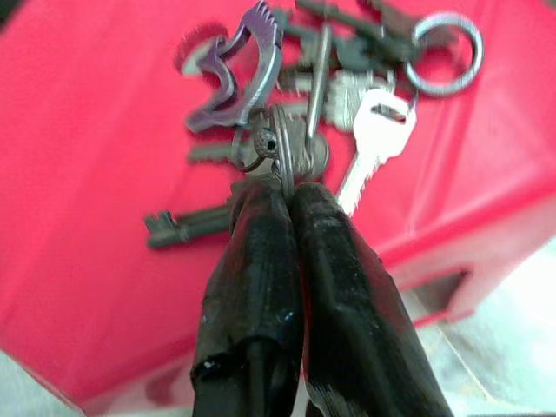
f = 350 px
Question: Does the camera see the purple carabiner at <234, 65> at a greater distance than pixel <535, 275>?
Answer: no

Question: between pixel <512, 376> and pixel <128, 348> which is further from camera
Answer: pixel <512, 376>

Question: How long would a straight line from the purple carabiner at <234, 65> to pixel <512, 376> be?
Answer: 55.0 centimetres

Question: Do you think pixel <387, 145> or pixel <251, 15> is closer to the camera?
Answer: pixel <387, 145>

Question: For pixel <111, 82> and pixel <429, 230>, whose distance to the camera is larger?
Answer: pixel <111, 82>

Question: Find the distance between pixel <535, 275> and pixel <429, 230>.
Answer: 51.4 centimetres

